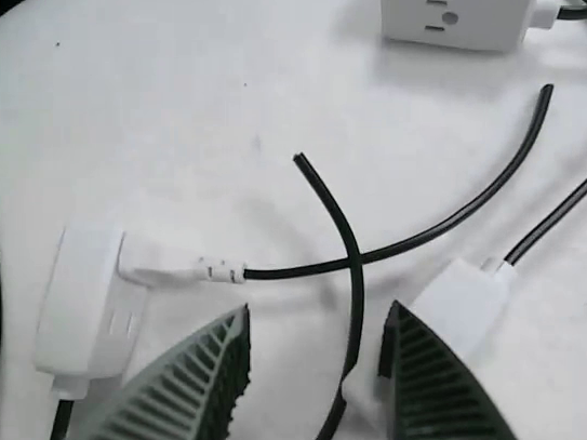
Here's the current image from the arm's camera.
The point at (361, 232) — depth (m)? Close to 0.157 metres.
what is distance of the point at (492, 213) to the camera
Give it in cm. Close to 15.2 centimetres.
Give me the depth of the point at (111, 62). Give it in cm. That's 19.6 centimetres.
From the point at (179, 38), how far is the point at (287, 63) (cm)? I get 4.6 centimetres.
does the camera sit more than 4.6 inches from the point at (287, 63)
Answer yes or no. Yes
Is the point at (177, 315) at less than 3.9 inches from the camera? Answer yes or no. No
